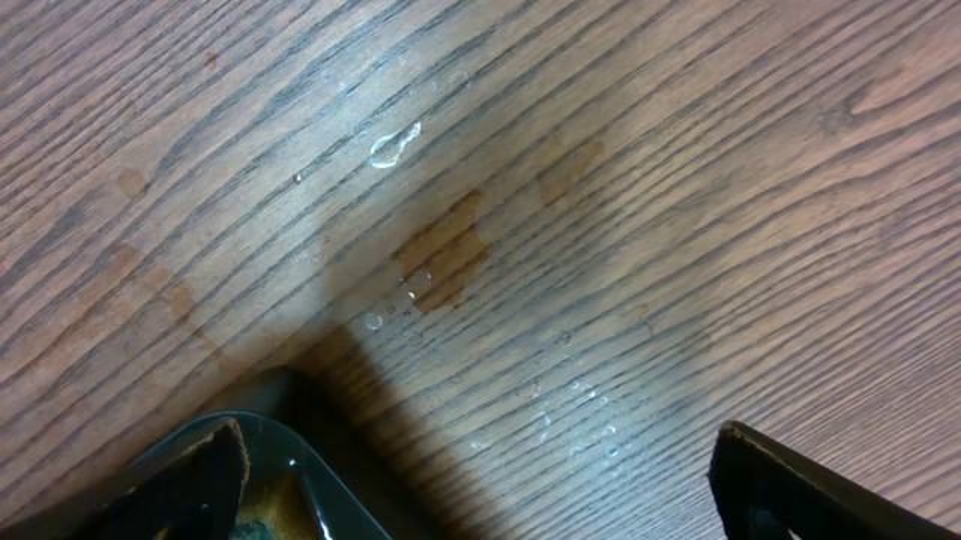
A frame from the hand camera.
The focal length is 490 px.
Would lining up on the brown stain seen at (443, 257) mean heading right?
no
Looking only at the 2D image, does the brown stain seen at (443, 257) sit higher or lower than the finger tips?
In the 2D image, the brown stain seen at (443, 257) appears higher than the finger tips.
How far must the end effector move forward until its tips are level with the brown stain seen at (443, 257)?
That'd be 3.5 inches.
